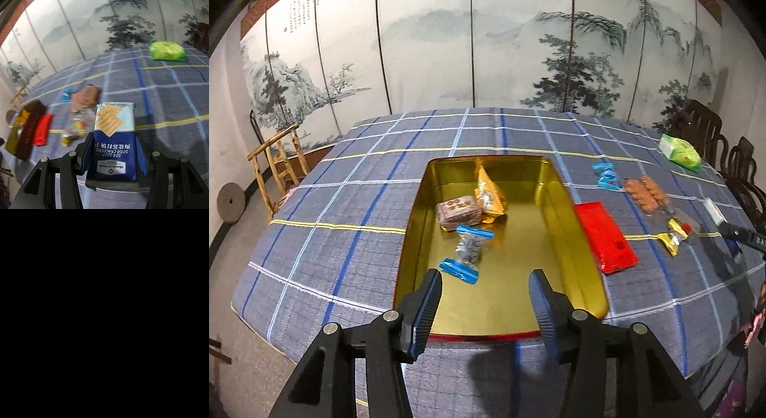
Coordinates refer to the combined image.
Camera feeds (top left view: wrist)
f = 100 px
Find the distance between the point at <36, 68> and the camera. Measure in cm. The point at <36, 68> sits about 128.1 centimeters away.
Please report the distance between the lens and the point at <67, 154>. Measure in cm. The depth is 7.4 centimeters.
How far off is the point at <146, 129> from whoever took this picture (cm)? Its depth is about 16.0 centimeters.
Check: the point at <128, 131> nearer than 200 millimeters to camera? Yes.
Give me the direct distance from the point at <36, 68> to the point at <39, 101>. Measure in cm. That's roughly 142.6 centimeters.
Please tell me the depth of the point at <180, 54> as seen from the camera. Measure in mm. Roughly 241 millimeters.
